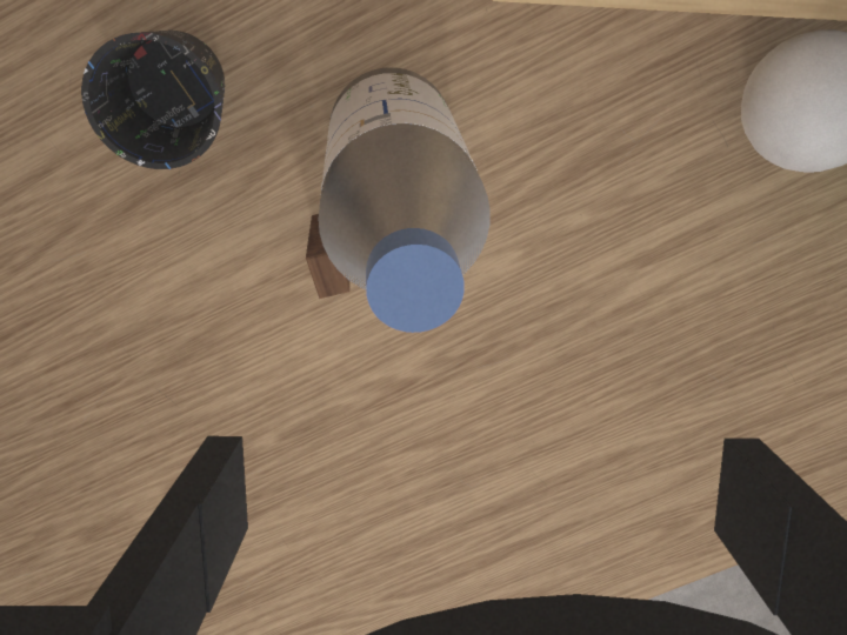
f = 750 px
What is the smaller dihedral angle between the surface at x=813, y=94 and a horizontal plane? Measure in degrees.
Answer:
37
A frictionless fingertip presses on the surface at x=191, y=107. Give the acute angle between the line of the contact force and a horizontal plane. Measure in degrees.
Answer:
90
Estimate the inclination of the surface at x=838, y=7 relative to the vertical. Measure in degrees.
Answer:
90
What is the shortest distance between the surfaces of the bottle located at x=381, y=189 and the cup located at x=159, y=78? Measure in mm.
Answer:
47
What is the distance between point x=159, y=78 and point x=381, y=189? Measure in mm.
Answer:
174
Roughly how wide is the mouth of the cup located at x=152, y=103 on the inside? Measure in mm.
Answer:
53
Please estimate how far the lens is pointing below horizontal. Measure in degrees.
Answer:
61
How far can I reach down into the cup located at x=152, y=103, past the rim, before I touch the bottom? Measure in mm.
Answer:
44
